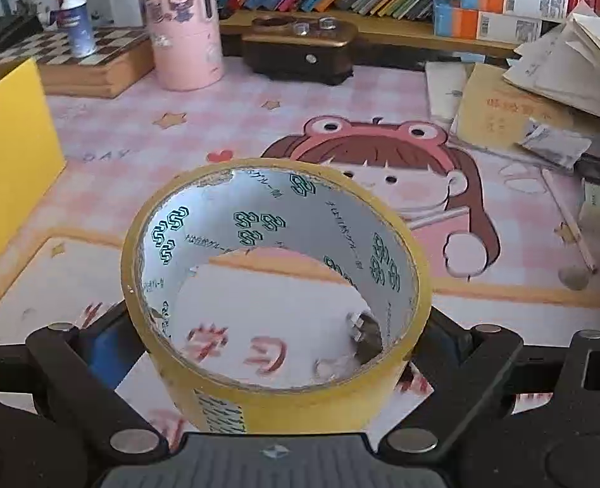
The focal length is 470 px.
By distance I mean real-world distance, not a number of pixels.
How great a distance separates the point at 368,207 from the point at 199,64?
1.488ft

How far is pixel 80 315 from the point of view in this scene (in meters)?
0.290

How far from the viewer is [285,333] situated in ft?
0.925

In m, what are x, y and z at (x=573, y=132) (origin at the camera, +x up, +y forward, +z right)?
(0.107, 0.422, 0.286)

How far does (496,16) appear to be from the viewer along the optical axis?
0.509 meters

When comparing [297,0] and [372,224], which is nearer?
[372,224]

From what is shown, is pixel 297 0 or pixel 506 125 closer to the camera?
pixel 506 125

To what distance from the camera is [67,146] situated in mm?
449

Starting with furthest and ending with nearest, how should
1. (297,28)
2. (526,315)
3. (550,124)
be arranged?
(297,28)
(550,124)
(526,315)

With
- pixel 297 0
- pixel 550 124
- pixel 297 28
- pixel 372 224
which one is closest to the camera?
pixel 372 224

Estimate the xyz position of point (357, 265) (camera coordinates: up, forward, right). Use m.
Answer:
(-0.007, 0.142, 0.017)

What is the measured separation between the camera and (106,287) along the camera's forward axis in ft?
1.014

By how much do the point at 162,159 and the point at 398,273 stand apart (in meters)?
0.351

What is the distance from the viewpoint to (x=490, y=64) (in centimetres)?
52.5

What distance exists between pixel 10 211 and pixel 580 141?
1.731 feet

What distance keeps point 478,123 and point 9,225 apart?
447 millimetres

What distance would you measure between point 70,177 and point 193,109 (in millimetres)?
159

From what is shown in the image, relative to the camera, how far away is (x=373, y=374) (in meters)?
0.095

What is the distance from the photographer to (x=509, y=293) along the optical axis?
295mm

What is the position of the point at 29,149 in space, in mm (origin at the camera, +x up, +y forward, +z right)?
(78, 360, -237)

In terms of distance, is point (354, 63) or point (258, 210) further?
point (354, 63)

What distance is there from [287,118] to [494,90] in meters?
0.237

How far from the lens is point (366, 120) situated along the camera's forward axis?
46.2cm
